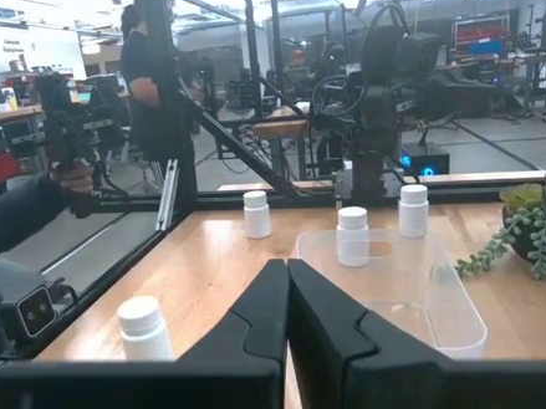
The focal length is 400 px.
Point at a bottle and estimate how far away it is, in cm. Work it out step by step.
Location: (143, 325)
Endpoints: (121, 335), (166, 325)
Span in the image = √((166 - 121)² + (335 - 325)²) = 46 px
Actual span ≈ 3.8 cm
Depth = focal length × actual span / span in the image = 400 × 3.8 / 46 = 33.0 cm
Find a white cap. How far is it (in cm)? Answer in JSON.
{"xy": [414, 190], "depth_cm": 57.0}
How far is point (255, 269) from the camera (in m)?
0.545
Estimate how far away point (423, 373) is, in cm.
3.9
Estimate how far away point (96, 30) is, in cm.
400.0
